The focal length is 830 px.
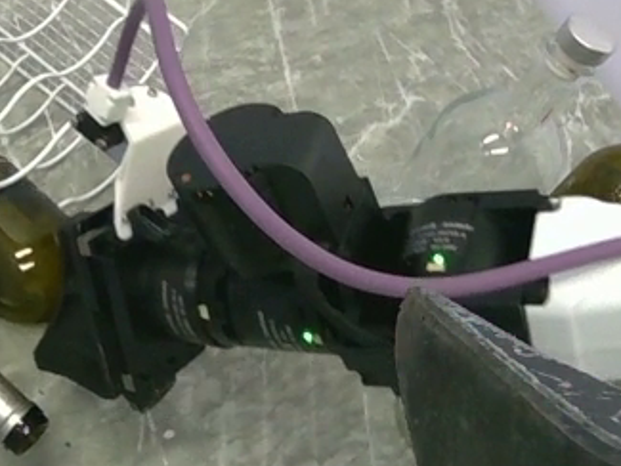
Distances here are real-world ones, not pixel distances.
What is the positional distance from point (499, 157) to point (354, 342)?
26.3 cm

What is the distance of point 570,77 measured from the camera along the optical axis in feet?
1.728

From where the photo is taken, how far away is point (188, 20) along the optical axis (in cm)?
76.5

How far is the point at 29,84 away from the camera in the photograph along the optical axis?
25.27 inches

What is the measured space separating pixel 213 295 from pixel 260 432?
0.193 metres

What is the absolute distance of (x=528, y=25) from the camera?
3.137ft

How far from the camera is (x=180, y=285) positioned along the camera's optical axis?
1.312ft

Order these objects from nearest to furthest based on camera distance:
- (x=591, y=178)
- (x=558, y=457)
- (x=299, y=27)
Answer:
(x=558, y=457) → (x=591, y=178) → (x=299, y=27)

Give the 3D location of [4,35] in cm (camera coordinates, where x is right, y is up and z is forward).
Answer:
(-26.2, 17.0, 67.2)

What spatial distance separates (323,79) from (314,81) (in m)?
0.012

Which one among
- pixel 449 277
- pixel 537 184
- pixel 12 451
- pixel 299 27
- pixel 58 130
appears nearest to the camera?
pixel 449 277

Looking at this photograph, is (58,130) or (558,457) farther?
(58,130)

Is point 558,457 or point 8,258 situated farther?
point 8,258

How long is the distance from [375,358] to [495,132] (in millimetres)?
269

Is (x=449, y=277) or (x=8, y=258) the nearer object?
(x=449, y=277)

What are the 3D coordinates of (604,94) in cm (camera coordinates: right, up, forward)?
(30.8, 14.9, 92.5)

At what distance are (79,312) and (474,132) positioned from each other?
29.5 centimetres

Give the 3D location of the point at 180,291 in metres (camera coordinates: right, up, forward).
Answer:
(-0.064, -0.028, 0.400)

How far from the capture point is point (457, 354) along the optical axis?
124mm

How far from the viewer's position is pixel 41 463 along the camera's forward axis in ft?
1.600

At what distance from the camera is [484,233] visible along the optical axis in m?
0.354

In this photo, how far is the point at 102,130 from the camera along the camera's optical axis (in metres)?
0.401
